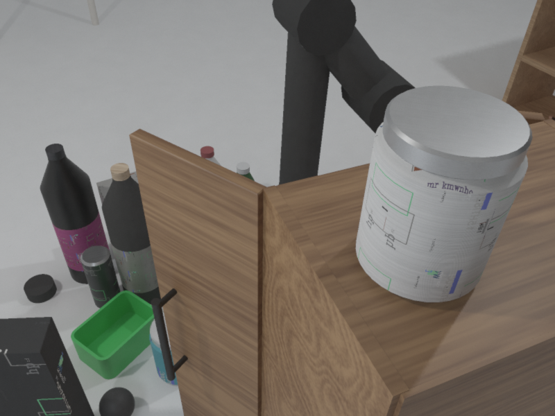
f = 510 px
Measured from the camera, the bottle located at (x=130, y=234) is 0.90 meters away.
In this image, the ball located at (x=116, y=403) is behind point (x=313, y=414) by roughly 0.37 meters.
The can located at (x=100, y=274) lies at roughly 0.95 meters from the camera.
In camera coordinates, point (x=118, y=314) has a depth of 0.99 meters.
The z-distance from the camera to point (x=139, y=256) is 0.94 meters.
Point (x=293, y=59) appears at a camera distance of 0.83 meters.
